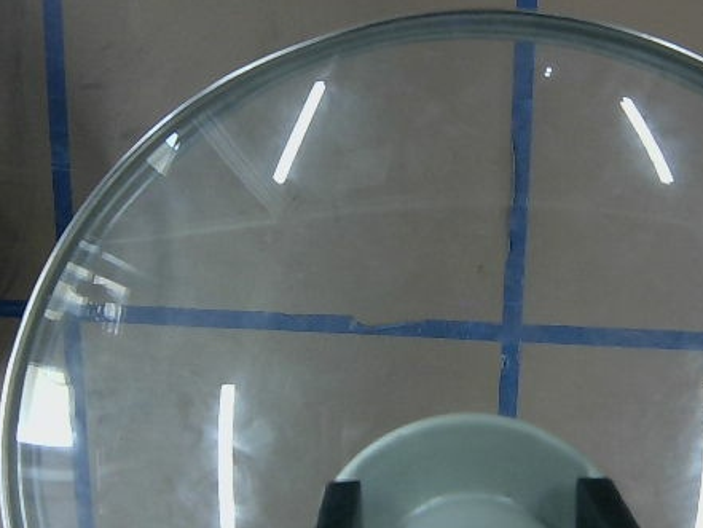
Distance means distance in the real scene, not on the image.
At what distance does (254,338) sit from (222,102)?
0.607ft

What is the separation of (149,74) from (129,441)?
0.180 metres

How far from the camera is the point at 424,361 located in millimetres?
383

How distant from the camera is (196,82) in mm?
378

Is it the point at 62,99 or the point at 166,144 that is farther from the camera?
the point at 62,99

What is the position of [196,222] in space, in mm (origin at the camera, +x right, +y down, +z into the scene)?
(-68, -18, 333)

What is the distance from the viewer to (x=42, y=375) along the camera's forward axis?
0.676 ft

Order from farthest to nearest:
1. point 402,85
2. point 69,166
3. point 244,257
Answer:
point 69,166 > point 244,257 > point 402,85

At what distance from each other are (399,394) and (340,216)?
10.1 cm

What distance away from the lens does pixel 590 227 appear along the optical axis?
1.145ft

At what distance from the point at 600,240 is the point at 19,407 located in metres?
0.261

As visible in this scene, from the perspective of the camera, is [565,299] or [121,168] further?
[565,299]

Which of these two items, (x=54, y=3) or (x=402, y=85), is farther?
(x=54, y=3)

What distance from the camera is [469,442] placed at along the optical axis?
152 millimetres

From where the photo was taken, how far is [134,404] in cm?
34.8

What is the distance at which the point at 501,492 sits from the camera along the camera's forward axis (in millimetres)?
144

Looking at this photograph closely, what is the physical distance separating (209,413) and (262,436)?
0.027 m

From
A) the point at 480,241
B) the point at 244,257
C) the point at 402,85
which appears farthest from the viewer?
the point at 480,241

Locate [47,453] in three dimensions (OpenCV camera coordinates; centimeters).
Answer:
(-8.1, 5.1, 20.6)

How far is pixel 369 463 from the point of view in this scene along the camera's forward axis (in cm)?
15.3

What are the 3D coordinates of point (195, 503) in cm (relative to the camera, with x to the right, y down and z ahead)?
(-7.2, 11.1, 35.4)

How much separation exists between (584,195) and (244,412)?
7.56 inches

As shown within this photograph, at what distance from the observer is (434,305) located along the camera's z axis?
377 mm
